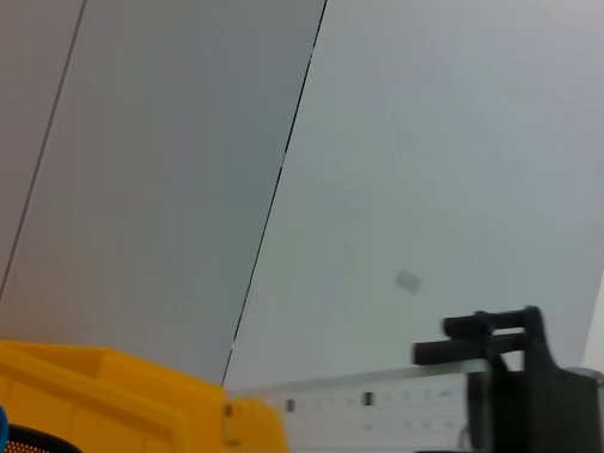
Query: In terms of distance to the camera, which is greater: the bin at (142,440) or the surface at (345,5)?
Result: I think the surface at (345,5).
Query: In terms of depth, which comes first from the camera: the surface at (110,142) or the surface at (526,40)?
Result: Pretty sure it's the surface at (110,142).
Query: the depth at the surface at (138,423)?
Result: 18.2 in, roughly.
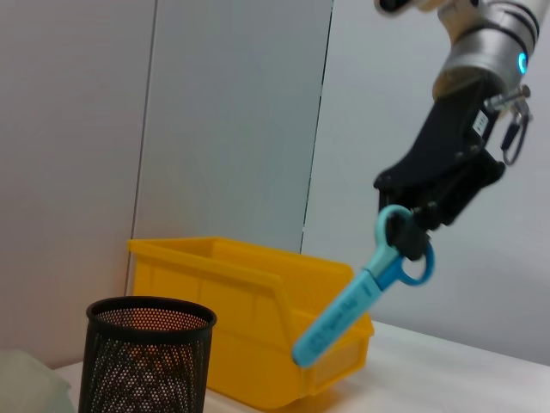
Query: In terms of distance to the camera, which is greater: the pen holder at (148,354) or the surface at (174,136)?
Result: I think the surface at (174,136).
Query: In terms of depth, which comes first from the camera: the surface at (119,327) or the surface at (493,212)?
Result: Pretty sure it's the surface at (119,327).
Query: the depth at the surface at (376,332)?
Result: 29.8 in, roughly.
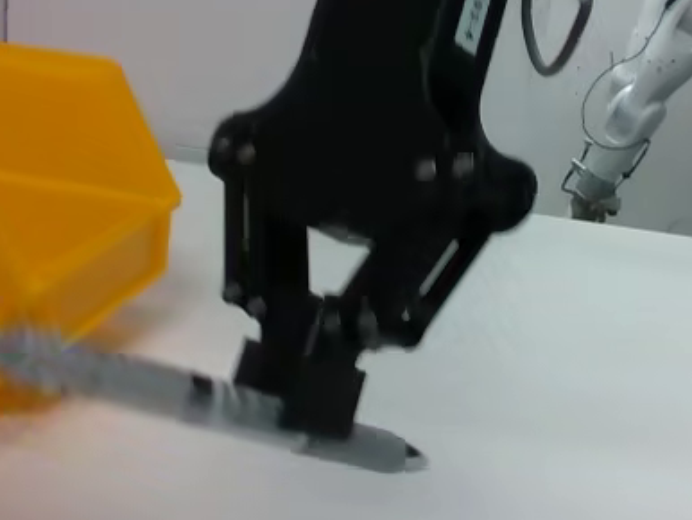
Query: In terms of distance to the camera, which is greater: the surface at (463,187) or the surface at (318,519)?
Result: I think the surface at (318,519).
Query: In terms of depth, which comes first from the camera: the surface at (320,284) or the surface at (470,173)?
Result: Pretty sure it's the surface at (470,173).
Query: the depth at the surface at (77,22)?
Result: 32.4 in, roughly.
